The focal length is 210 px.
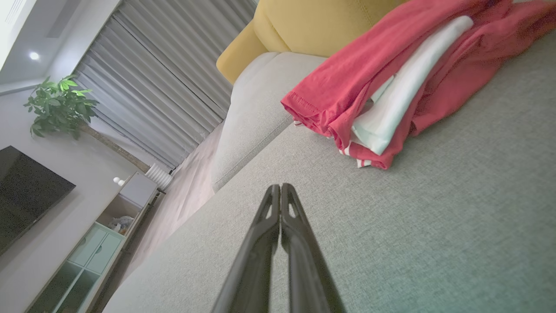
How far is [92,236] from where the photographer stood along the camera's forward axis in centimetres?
190.9

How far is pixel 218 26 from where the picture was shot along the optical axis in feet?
10.012

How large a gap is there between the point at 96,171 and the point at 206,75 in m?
2.065

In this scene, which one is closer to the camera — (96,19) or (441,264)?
(441,264)

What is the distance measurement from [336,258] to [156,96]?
3.993m

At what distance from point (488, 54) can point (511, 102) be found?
43mm

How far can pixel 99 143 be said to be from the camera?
3.081 metres

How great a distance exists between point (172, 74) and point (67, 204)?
221.5cm

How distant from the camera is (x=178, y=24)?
9.747 ft

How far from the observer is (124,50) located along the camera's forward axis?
9.877ft

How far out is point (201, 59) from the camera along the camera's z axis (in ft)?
10.567

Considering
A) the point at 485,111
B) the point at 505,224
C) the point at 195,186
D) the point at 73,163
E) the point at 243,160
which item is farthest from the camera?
the point at 73,163

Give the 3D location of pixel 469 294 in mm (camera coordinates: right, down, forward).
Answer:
(99, 62, 105)

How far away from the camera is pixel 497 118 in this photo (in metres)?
0.146

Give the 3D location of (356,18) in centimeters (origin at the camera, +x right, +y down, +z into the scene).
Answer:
(18.3, -36.0, 48.9)

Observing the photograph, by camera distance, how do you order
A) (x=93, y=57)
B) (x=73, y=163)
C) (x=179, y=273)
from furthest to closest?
1. (x=93, y=57)
2. (x=73, y=163)
3. (x=179, y=273)

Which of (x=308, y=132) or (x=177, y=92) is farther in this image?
(x=177, y=92)

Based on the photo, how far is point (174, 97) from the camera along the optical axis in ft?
11.211

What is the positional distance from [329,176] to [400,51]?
0.126m

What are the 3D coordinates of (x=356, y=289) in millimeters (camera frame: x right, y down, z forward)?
(52, 78, 142)

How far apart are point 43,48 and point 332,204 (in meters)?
4.302

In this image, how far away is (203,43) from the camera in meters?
3.129

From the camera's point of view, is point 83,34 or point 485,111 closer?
point 485,111
